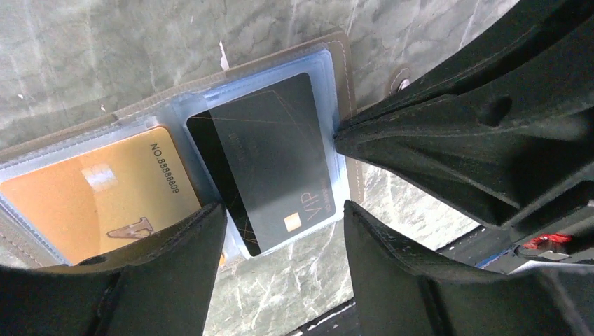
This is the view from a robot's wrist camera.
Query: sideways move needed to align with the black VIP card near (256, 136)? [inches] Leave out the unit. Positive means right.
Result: -0.4
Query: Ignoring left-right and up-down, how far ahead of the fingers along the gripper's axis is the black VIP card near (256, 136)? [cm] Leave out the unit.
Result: 1.2
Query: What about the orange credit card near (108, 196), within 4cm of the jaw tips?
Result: No.
